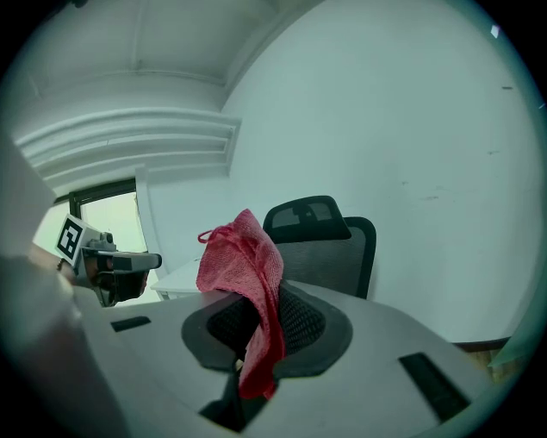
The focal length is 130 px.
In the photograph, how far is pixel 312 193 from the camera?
2.552 feet

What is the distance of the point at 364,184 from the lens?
21.52 inches

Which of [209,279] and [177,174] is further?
[177,174]

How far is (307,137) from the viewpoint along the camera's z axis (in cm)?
70.2

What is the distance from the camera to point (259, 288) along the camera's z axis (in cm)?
9.3

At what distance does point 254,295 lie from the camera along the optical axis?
0.086 m

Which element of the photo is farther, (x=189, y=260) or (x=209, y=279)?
(x=189, y=260)

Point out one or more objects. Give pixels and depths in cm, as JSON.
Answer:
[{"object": "red cloth", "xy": [244, 260], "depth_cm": 10.2}]

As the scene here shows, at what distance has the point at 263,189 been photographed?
1101mm

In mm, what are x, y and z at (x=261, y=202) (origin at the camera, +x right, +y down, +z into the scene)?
(-108, -150, 1152)

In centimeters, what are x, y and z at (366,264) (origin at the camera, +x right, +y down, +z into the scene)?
(33.9, 16.7, 40.4)

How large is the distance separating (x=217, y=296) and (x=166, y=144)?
1.673m

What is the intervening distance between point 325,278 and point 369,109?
0.803 metres

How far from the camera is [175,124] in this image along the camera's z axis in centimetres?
86.3

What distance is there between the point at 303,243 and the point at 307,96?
87.4cm

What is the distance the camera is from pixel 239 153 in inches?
49.59

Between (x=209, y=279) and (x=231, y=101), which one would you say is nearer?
(x=209, y=279)

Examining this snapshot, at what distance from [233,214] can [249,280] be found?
1.536 m
